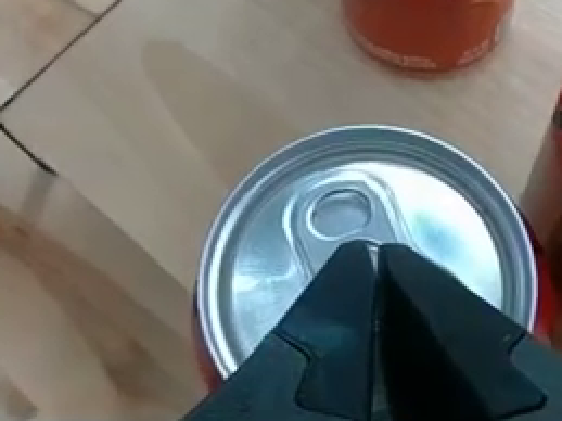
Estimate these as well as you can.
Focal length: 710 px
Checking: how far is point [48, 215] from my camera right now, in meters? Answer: 0.32
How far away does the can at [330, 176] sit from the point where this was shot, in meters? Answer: 0.13
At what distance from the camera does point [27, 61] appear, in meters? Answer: 0.35
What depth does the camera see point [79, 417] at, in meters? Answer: 0.28
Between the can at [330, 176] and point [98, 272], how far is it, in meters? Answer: 0.20
